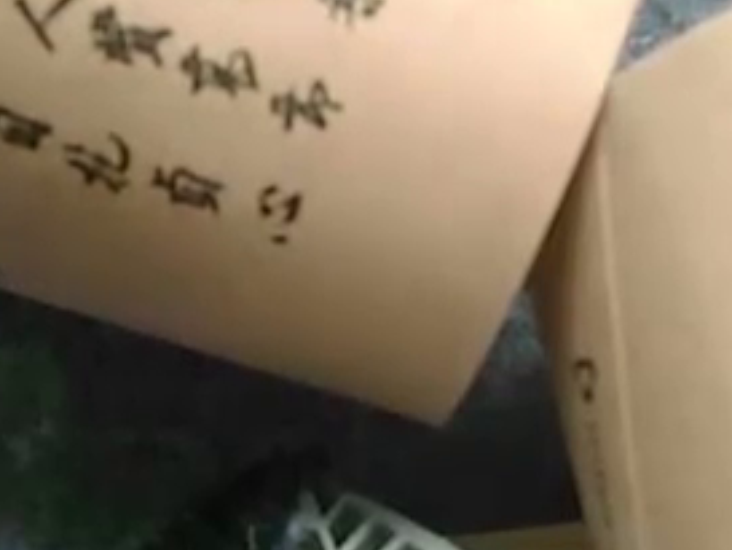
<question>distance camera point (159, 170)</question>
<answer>about 8.3 centimeters</answer>
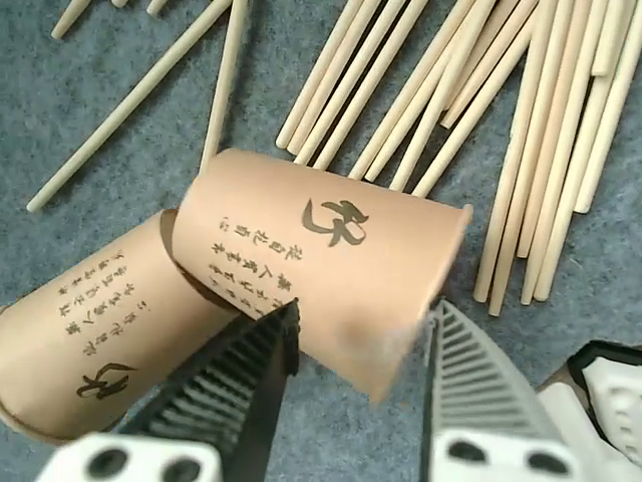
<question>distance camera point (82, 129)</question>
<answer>about 21.5 centimeters</answer>
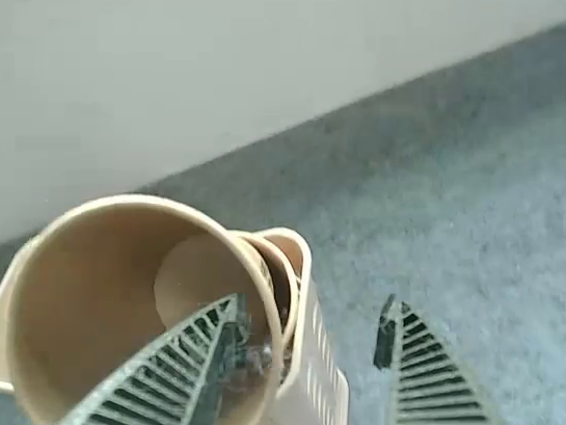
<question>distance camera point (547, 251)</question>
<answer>about 34.6 centimeters</answer>
